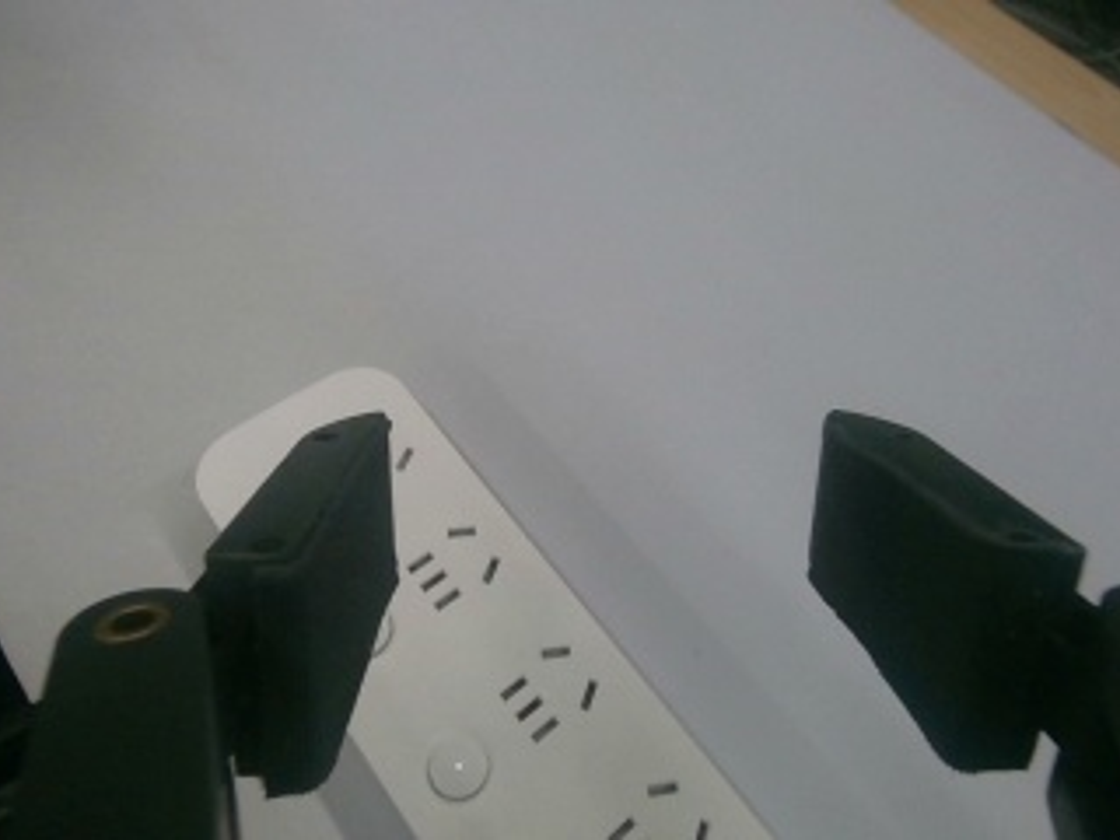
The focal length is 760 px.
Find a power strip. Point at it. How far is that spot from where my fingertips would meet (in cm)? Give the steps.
Where the fingertips would meet: pixel (584, 464), depth ≈ 11.2 cm
Power strip: pixel (523, 743), depth ≈ 18.9 cm
Forward = object depth − fingertip depth = 18.9 − 11.2 = 7.7 cm
Right of the fingertips ≈ -0.9 cm
Down from the fingertips ≈ 7.4 cm
Distance = √(forward² + right² + down²) = √(7.7² + (-0.9)² + 7.4²) = 10.7 cm
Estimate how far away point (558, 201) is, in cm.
32.6
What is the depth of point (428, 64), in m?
0.361
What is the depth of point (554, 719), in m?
0.193
